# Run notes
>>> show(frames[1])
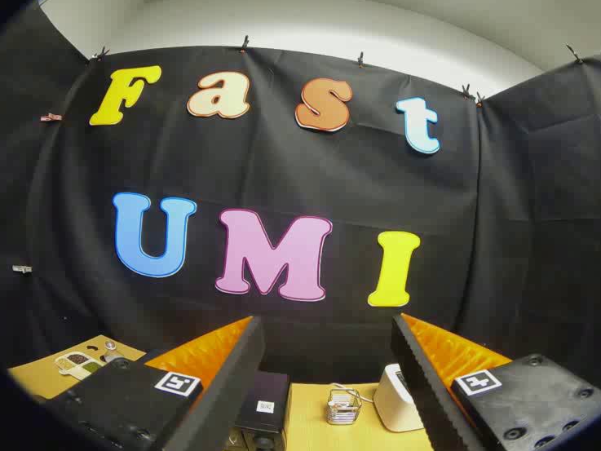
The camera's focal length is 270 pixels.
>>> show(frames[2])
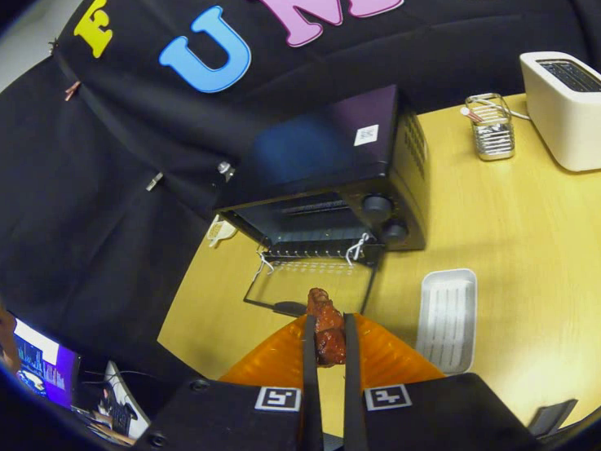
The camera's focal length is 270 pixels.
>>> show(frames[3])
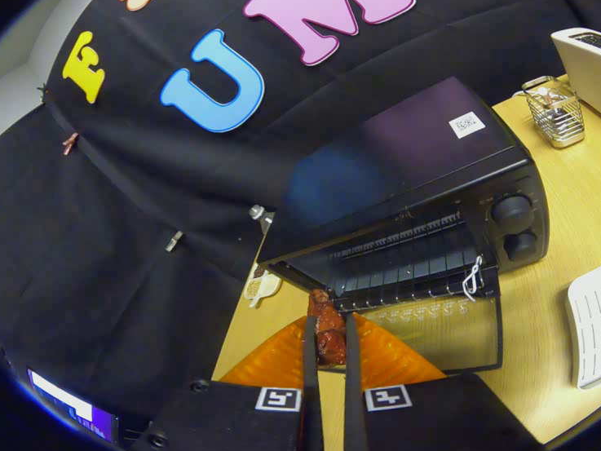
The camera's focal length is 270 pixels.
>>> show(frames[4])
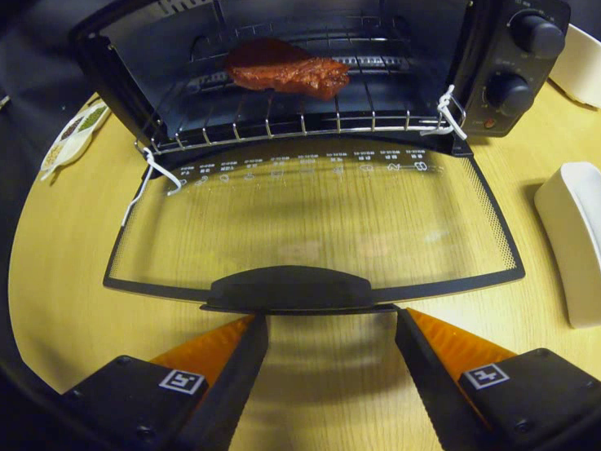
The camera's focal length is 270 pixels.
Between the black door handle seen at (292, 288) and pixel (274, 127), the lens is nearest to the black door handle seen at (292, 288).
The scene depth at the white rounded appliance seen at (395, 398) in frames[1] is 43.2 centimetres.
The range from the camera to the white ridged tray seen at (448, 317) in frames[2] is 26.9 centimetres.
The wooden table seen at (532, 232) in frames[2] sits 26.7 centimetres from the camera.
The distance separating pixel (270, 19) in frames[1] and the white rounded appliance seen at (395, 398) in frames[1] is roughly 177.0 centimetres.
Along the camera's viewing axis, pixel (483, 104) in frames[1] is 91.6 centimetres out.
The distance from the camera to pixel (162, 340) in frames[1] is 74.3 centimetres.
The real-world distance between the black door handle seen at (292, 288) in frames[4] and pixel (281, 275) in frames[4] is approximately 1.3 centimetres.
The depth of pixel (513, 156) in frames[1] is 78.1 centimetres.
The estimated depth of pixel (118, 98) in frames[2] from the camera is 83.1 centimetres.
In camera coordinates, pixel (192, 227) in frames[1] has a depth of 78.2 centimetres.
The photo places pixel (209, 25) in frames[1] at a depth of 93.9 centimetres.
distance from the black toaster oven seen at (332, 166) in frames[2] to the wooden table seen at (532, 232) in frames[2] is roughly 30.1 centimetres
